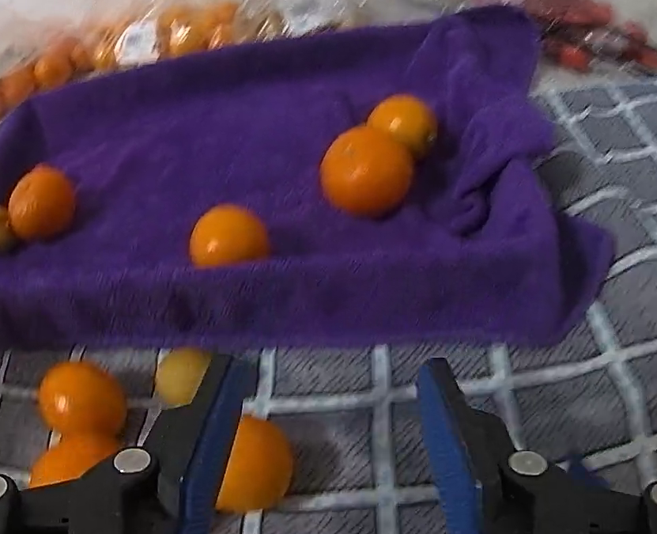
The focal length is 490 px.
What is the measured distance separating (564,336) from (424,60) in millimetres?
191

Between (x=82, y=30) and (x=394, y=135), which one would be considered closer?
(x=394, y=135)

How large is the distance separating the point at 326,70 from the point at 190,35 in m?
0.140

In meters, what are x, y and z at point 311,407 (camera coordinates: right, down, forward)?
(-0.006, 0.048, 0.164)

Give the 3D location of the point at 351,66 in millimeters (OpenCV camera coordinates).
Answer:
(15, -130, 299)

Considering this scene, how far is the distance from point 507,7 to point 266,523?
12.49 inches

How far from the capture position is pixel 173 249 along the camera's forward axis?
0.221m

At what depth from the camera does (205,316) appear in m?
0.172

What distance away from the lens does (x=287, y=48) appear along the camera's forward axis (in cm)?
29.9

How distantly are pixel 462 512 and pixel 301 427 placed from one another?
0.091 metres

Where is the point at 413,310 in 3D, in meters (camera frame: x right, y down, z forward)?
(0.029, 0.015, 0.164)

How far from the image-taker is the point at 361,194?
0.200 meters

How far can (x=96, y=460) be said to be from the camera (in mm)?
123

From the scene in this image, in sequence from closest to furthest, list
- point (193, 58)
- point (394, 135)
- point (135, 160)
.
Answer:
1. point (394, 135)
2. point (135, 160)
3. point (193, 58)

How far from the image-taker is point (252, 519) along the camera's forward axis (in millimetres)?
137

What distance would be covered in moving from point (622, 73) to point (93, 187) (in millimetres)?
351

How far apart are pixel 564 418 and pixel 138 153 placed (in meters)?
0.273

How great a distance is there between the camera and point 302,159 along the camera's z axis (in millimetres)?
252

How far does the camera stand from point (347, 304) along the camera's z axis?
0.541 ft

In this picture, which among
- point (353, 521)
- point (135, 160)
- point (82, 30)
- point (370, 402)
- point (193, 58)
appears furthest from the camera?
point (82, 30)

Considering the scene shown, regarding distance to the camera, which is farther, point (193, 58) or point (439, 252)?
point (193, 58)

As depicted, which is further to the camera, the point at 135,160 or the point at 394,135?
the point at 135,160

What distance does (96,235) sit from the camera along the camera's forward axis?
23.8cm
